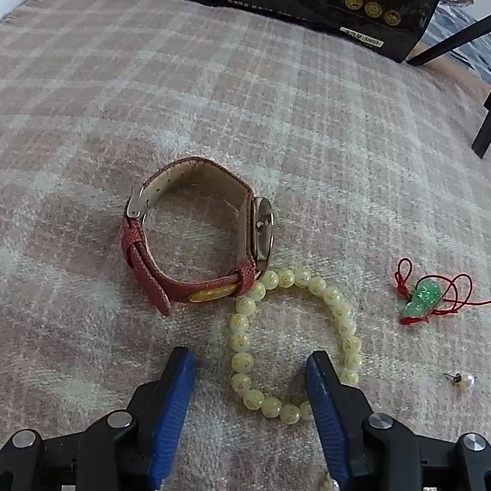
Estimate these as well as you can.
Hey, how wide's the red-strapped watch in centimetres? 5.6 cm or so.
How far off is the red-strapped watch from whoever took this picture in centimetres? 12.0 cm from the camera.
